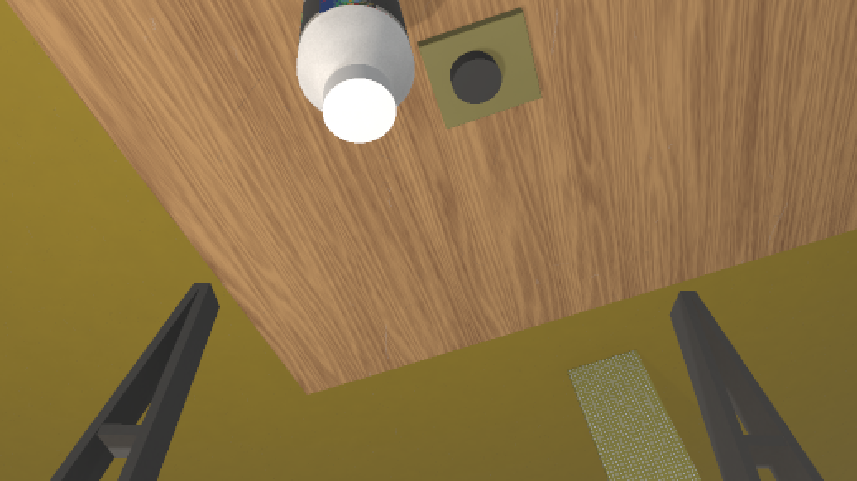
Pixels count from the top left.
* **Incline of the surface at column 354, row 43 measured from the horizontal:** 61°
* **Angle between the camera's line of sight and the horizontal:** 47°
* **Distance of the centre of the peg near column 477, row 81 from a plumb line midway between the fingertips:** 9.2 cm
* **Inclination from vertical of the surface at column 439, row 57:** 90°
